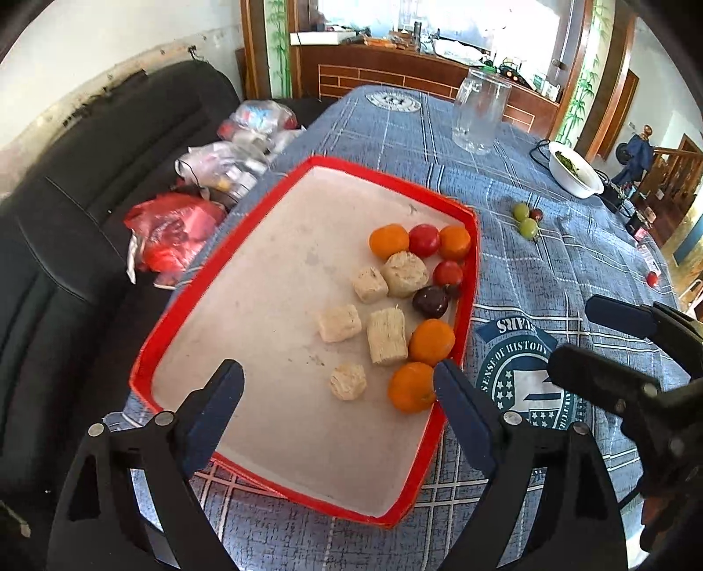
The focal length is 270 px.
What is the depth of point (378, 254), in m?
0.234
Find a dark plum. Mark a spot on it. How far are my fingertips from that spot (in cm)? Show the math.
Where the fingertips would meet: at (337, 359), depth ≈ 13.1 cm
Dark plum: at (431, 302), depth ≈ 20.5 cm
Ahead = object depth - fingertip depth = 20.5 - 13.1 = 7.4 cm
Right of the fingertips ≈ 7.4 cm
Down from the fingertips ≈ -2.4 cm
Straight-line distance = √(ahead² + right² + down²) = √(7.4² + 7.4² + (-2.4)²) = 10.7 cm
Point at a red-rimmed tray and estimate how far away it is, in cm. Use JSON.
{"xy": [211, 272], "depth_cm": 20.6}
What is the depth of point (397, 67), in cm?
80.6
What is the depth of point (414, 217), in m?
0.286
